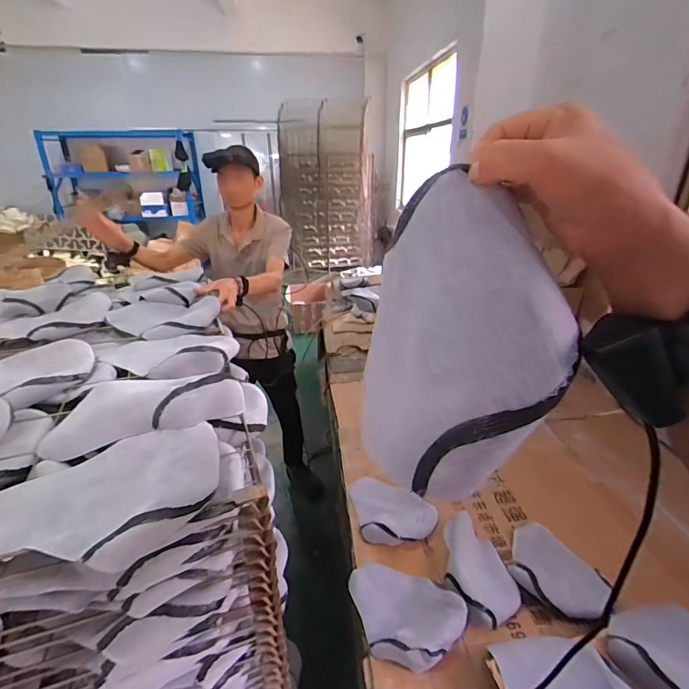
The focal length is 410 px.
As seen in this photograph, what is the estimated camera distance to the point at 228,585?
1.834ft

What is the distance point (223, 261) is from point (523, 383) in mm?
1684

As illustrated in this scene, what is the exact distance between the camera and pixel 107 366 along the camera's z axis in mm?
838

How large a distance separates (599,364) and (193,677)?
67.5 cm

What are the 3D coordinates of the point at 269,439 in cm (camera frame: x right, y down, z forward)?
(-42.4, 53.8, 232.0)

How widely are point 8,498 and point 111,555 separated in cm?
17.9

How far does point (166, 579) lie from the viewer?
0.48 m

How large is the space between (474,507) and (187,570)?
918 mm

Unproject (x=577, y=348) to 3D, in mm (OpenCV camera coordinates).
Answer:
(135, 2, 239)

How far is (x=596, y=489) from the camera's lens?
1.21m

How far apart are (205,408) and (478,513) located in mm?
907

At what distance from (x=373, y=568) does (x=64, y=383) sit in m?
0.79

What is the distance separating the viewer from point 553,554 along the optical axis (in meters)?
0.95

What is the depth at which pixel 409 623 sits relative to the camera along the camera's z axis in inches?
33.68

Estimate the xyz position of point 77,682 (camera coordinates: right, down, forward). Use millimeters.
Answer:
(-375, 474, 577)

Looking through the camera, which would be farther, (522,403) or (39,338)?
(39,338)

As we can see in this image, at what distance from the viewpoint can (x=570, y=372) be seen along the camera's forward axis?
0.763ft

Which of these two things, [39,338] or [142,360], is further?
[39,338]

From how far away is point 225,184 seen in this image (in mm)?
1610

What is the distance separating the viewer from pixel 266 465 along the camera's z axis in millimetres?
758

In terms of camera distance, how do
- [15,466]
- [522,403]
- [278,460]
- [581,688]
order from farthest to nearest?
[278,460] → [581,688] → [15,466] → [522,403]

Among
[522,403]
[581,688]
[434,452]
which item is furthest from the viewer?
[581,688]

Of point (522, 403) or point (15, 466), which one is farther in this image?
point (15, 466)
